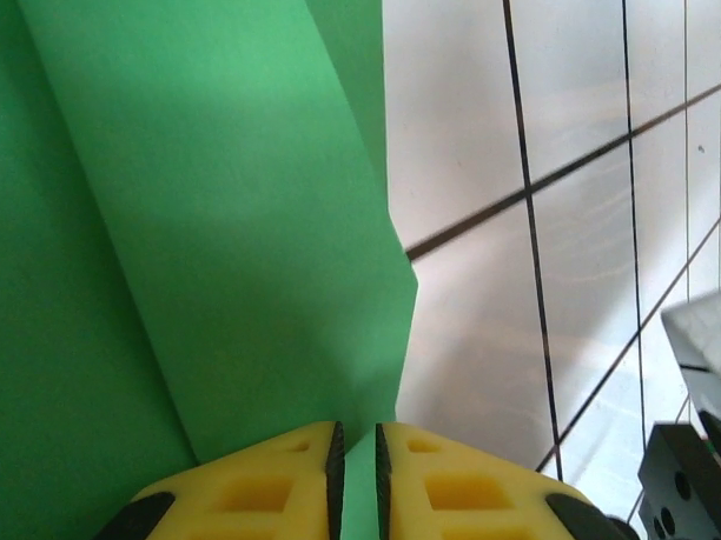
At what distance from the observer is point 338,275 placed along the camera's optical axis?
9.2 cm

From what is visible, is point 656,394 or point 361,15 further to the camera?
point 656,394

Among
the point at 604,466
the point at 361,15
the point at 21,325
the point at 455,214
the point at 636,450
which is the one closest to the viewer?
the point at 21,325

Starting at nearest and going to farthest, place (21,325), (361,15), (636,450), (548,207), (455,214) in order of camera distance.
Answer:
1. (21,325)
2. (361,15)
3. (455,214)
4. (548,207)
5. (636,450)

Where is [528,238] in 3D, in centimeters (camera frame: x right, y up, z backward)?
(5.5, 1.0, -15.3)

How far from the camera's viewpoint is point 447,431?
12.9cm

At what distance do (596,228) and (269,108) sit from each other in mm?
161

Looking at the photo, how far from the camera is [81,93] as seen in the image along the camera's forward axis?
0.060 metres

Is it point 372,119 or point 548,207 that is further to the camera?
point 548,207

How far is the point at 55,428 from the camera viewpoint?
0.062 metres

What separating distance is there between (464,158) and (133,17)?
86 mm

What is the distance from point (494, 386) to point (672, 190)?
0.203 metres

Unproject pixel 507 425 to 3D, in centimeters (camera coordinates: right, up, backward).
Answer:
(4.8, -5.1, -15.2)

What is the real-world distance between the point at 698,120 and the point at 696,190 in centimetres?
4.4

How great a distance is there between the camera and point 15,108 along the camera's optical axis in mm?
57

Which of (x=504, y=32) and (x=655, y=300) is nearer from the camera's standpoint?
(x=504, y=32)

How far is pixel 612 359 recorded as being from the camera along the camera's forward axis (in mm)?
217

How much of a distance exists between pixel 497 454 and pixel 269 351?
0.329 feet

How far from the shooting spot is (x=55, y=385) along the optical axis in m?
0.062

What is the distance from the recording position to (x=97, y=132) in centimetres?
6.1

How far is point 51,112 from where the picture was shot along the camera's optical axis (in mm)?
59

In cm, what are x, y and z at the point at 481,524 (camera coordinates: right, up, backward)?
(1.5, -3.1, -5.7)
